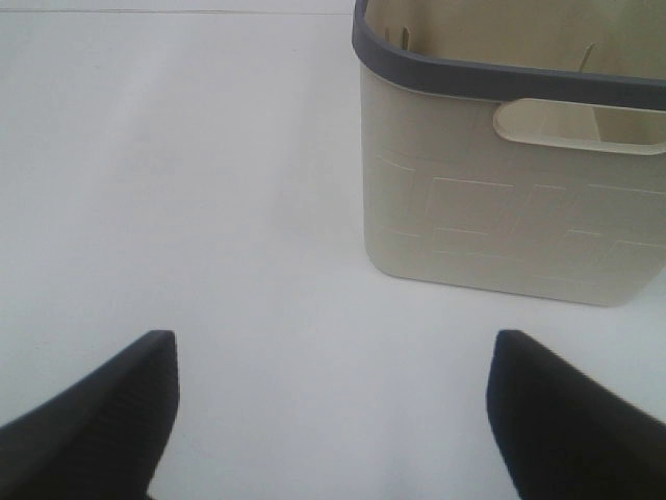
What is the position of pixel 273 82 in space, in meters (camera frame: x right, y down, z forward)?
(-0.068, -0.168, 0.592)

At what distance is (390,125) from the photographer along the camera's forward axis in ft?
0.958

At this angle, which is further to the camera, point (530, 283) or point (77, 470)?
point (530, 283)

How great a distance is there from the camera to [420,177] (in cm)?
31.7

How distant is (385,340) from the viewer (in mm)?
387

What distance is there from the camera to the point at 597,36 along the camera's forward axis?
20.11 inches

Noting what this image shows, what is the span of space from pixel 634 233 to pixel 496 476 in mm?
173

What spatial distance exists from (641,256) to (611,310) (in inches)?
2.95

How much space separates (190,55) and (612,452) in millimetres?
637

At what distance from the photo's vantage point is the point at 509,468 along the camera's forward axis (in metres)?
0.111

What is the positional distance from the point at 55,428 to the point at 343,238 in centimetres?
37.5

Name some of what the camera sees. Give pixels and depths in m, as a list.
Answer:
- cream bin (510, 199): 0.318 m

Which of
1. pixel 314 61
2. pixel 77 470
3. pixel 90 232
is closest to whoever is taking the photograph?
pixel 77 470

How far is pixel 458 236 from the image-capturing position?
359mm

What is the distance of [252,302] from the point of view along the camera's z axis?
408 millimetres

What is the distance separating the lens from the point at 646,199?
0.980ft

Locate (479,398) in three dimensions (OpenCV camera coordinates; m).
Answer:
(0.100, 0.114, 0.359)

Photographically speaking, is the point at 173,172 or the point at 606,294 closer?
the point at 606,294
